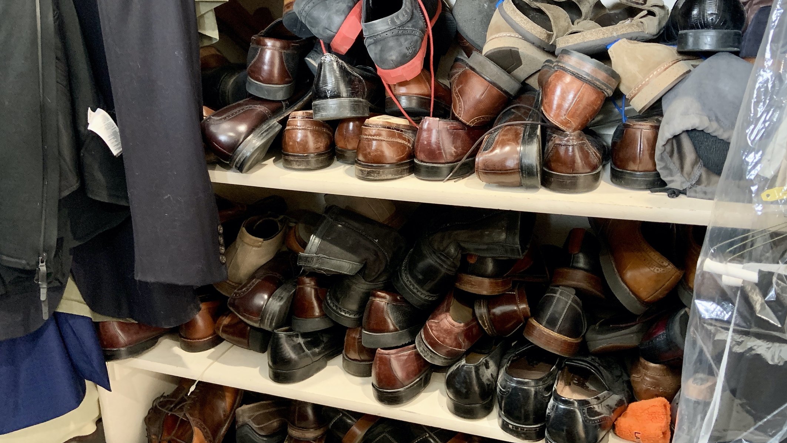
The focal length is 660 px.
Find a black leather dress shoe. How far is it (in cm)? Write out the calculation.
Position in the image: (456, 241)
Opposite edges: (395, 286), (530, 215)
Apparent size = sqrt((530 - 395)^2 + (286 - 215)^2) = 153 px
True size: about 20.3 cm
Depth = focal length * true size / apparent size = 660 * 20.3 / 153 = 87.6 cm
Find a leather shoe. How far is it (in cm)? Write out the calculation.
Position in the image: (302, 353)
Opposite edges: (269, 365), (343, 337)
Apparent size = sqrt((343 - 269)^2 + (365 - 337)^2) = 79 px
True size: about 11.1 cm
Depth = focal length * true size / apparent size = 660 * 11.1 / 79 = 92.7 cm
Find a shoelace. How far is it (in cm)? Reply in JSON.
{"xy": [430, 29], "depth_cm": 83.5}
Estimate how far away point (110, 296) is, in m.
0.92
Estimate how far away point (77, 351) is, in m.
0.94
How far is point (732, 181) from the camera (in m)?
0.65
